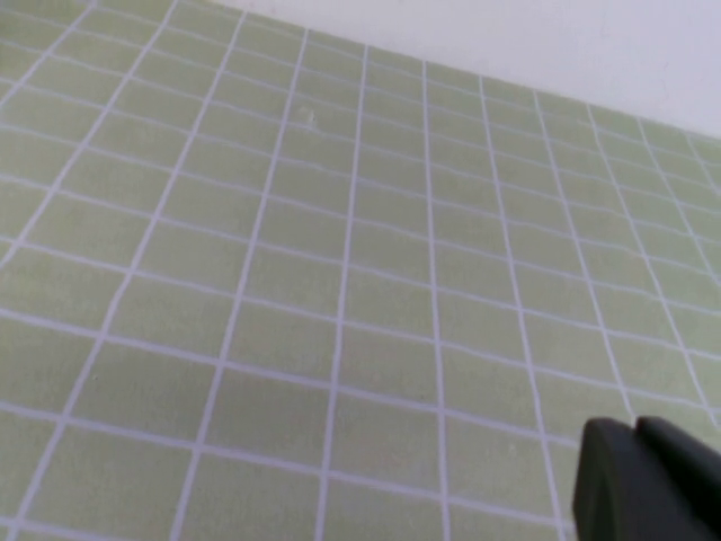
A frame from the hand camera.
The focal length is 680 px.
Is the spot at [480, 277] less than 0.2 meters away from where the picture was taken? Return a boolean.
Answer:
False
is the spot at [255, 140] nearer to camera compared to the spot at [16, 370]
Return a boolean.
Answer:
False
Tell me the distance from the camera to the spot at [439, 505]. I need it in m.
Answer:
0.272 meters
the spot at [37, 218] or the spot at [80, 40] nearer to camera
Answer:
The spot at [37, 218]
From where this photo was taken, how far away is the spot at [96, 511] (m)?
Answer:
0.231 meters
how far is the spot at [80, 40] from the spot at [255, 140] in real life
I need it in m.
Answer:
0.134 meters
